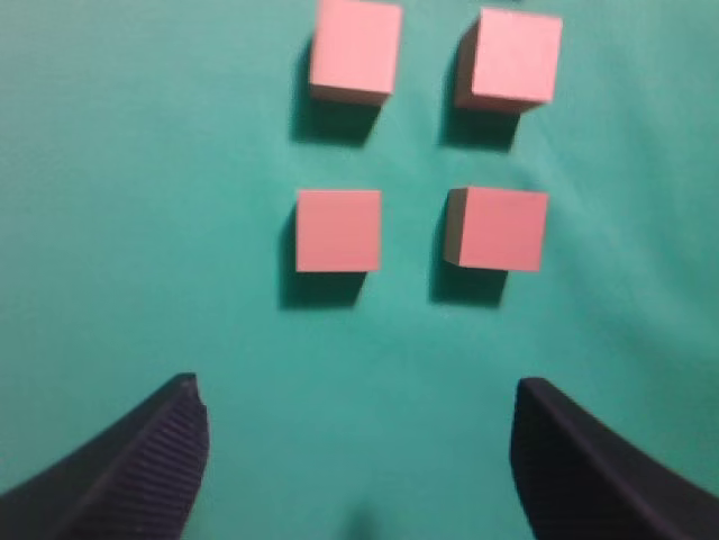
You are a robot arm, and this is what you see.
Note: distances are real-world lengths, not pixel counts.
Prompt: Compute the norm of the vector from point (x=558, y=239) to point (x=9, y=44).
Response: 9.1 inches or so.

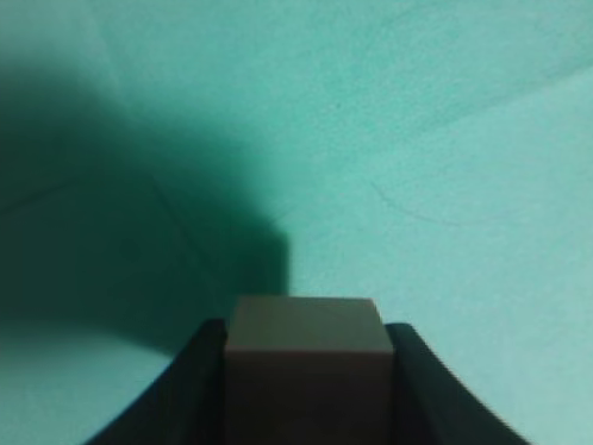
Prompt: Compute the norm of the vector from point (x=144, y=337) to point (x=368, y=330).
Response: 2.6 inches or so.

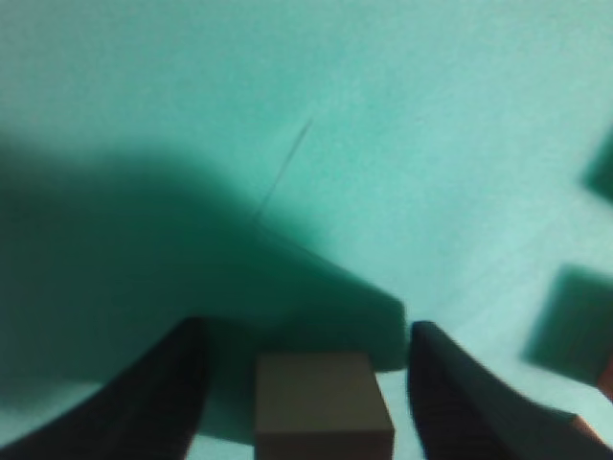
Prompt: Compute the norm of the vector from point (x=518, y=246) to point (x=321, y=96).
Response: 2.5 inches or so.

